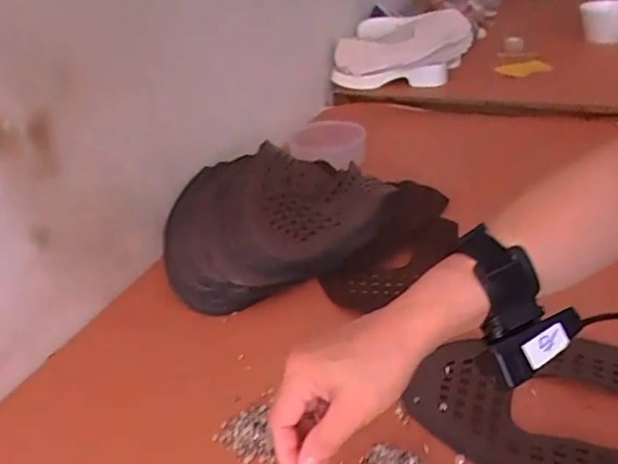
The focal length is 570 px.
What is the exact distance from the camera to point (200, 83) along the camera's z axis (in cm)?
72.8

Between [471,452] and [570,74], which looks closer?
[471,452]

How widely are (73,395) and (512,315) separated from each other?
436mm

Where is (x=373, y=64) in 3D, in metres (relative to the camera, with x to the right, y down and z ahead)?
(0.116, -0.299, 1.015)

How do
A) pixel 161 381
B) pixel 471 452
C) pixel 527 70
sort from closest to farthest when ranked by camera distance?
pixel 471 452, pixel 161 381, pixel 527 70

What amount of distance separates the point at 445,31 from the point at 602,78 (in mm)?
500

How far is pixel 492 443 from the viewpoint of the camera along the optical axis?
49.1cm

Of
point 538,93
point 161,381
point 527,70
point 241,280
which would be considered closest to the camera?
point 161,381

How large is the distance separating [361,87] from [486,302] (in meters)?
0.68

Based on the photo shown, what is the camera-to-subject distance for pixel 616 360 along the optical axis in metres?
0.55

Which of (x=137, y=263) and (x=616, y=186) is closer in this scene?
(x=616, y=186)

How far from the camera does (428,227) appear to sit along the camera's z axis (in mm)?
767

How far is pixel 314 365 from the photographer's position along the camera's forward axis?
35.2 cm

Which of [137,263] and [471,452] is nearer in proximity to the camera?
[471,452]

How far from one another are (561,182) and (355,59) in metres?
0.68

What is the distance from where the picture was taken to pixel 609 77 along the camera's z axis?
142.8 centimetres

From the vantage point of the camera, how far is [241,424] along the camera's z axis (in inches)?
21.06

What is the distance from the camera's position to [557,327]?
37.4 centimetres

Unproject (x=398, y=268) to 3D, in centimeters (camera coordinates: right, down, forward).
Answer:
(11.1, 4.5, 70.4)

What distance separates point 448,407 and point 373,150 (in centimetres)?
51.2

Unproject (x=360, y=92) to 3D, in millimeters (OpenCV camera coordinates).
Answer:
(87, -238, 972)

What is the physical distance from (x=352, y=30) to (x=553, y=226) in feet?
3.74

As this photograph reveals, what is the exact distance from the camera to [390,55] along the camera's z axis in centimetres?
104.8
